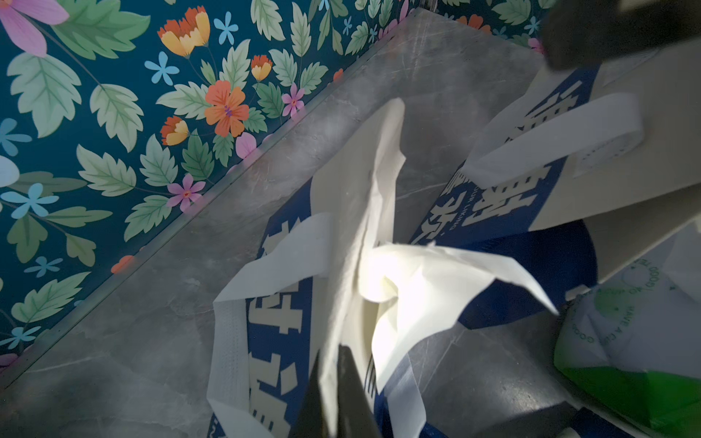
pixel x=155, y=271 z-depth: 13.7 inches
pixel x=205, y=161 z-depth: 15.4 inches
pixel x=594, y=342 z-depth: 9.5 inches
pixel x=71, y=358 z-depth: 11.9 inches
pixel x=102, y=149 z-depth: 11.1 inches
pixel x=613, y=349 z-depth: 8.8 inches
